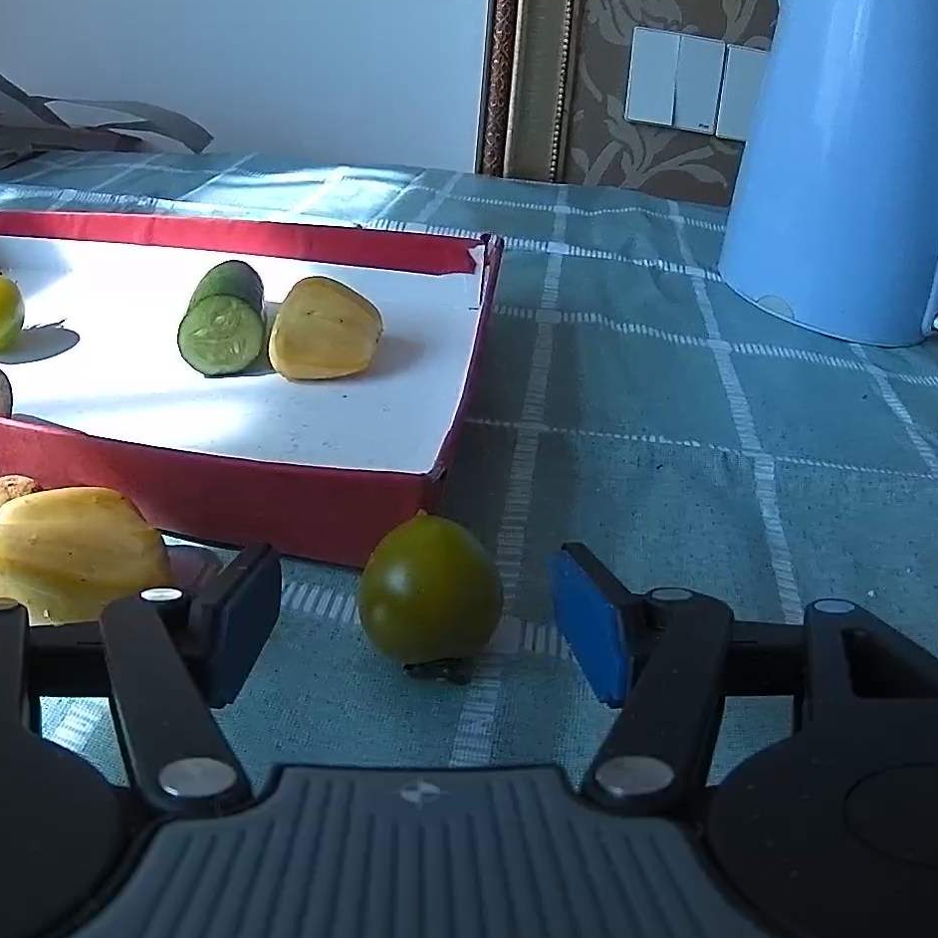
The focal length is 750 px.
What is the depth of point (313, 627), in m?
0.186
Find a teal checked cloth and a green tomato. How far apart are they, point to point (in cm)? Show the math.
Teal checked cloth: pixel (772, 474), depth ≈ 25.4 cm
Green tomato: pixel (428, 598), depth ≈ 16.4 cm
Offset in the image plane ≈ 13.1 cm
Depth offset = 25.4 − 16.4 = 9.0 cm
Straight-line distance = √(offset in the image plane² + depth offset²) = √(13.1² + 9.0²) = 15.9 cm
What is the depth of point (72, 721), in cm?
14.7
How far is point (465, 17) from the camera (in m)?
0.666
